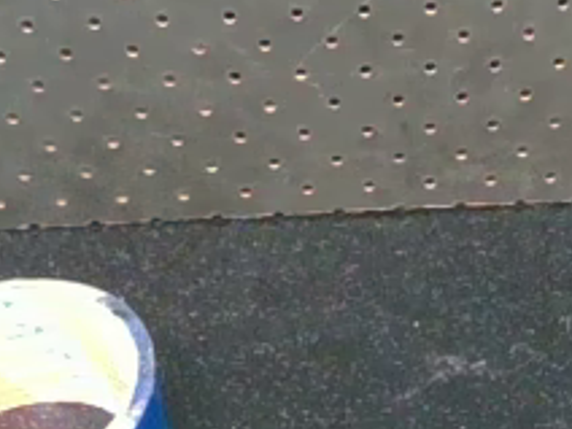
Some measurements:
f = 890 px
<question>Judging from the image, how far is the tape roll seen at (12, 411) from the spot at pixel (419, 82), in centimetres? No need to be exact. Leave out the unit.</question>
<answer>19</answer>
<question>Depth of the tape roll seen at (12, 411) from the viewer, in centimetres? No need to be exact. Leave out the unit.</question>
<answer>31</answer>
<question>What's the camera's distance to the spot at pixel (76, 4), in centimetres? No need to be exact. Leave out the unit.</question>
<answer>33</answer>
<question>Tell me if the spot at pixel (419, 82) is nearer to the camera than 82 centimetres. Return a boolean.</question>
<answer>True</answer>
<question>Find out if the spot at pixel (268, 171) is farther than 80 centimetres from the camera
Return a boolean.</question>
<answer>False</answer>
